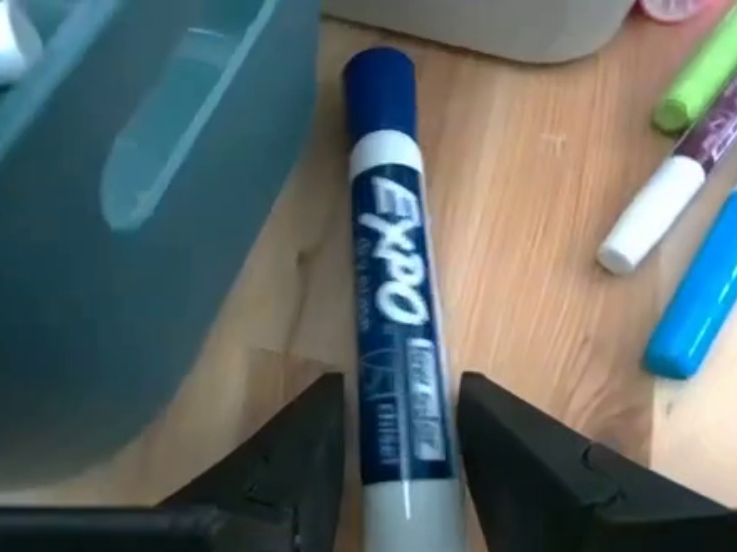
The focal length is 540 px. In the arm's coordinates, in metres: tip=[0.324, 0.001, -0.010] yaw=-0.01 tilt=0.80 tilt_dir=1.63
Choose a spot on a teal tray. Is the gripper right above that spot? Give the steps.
Teal tray: pixel (36, 218)
Where the gripper would land: (405, 400)
Gap right in the picture ≈ -0.044 m
Gap up in the picture ≈ 0.007 m
Picture right, in the arm's axes = (cos(yaw), sin(yaw)) = (cos(-0.01), sin(-0.01)) = (1.000, -0.010)
Picture up, in the arm's axes = (-sin(yaw), cos(yaw)) = (0.010, 1.000)
Move = gap right · picture right + gap up · picture up = -0.044 · (1.000, -0.010) + 0.007 · (0.010, 1.000) = (-0.044, 0.007) m
Target = tip + move = (0.324, 0.001) + (-0.044, 0.007) = (0.280, 0.008) m
Distance to move = √((-0.044)² + 0.007²) = 0.045 m
Lined up (within 0.02 m)? 0.045 ≥ 0.02, so no
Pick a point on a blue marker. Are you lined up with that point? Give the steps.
Blue marker: pixel (387, 318)
Where the gripper would land: (405, 400)
Gap right in the picture ≈ -0.003 m
Gap up in the picture ≈ 0.011 m
Picture right, in the arm's axes = (cos(yaw), sin(yaw)) = (cos(-0.01), sin(-0.01)) = (1.000, -0.010)
Picture up, in the arm's axes = (-sin(yaw), cos(yaw)) = (0.010, 1.000)
Move = gap right · picture right + gap up · picture up = -0.003 · (1.000, -0.010) + 0.011 · (0.010, 1.000) = (-0.003, 0.011) m
Target = tip + move = (0.324, 0.001) + (-0.003, 0.011) = (0.321, 0.012) m
Distance to move = √((-0.003)² + 0.011²) = 0.011 m
Lined up (within 0.02 m)? 0.011 < 0.02, so yes
